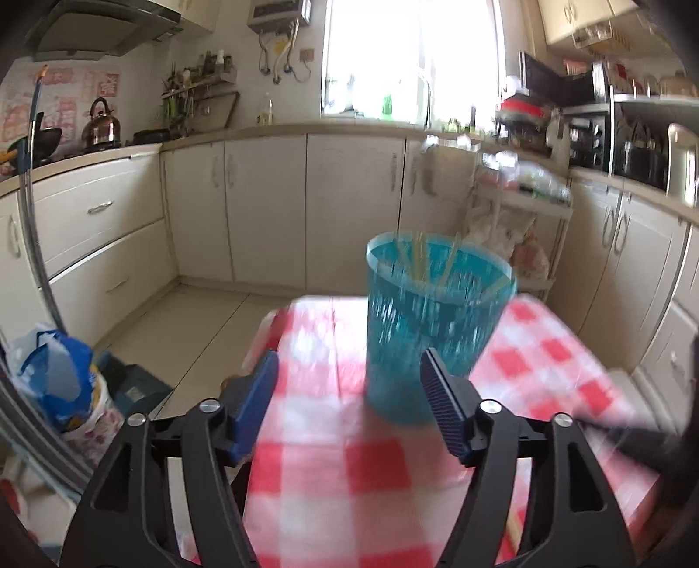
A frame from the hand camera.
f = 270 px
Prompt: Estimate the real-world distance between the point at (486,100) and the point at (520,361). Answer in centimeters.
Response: About 160.5 cm, straight-line.

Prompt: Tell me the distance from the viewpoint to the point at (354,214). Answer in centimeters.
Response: About 103.4 cm from the camera.

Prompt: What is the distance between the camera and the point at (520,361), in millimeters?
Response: I'd estimate 321 mm.

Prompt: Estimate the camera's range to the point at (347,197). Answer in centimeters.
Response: Depth: 100.7 cm.

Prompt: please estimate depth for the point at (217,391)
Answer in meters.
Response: Close to 0.740 m.

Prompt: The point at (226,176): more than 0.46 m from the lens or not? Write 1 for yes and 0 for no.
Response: 1

